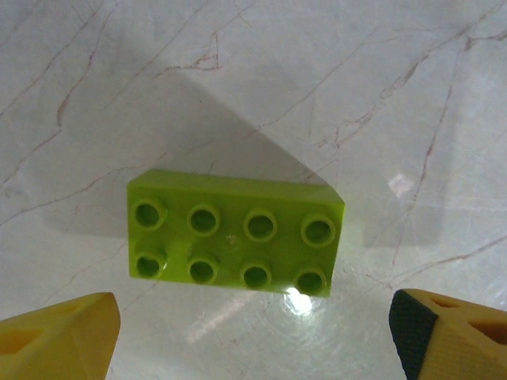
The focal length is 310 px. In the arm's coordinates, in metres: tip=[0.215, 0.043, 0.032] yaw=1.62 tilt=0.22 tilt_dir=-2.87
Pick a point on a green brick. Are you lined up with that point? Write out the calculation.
Green brick: at (233, 233)
Going straight down, the gripper lands at: (255, 303)
Error right in the image ≈ -0.007 m
Error up in the image ≈ 0.023 m
Image right, in the arm's axes = (cos(yaw), sin(yaw)) = (cos(1.62), sin(1.62)) = (-0.049, 0.999)
Image up, in the arm's axes = (-sin(yaw), cos(yaw)) = (-0.999, -0.049)
Move = error right × image right + error up × image up = -0.007 × (-0.049, 0.999) + 0.023 × (-0.999, -0.049) = (-0.023, -0.008) m
Goal = tip + move = (0.215, 0.043) + (-0.023, -0.008) = (0.192, 0.035) m
Length of the move = √((-0.023)² + (-0.008)²) = 0.024 m
Lined up (within 0.02 m)? 0.024 ≥ 0.02, so no
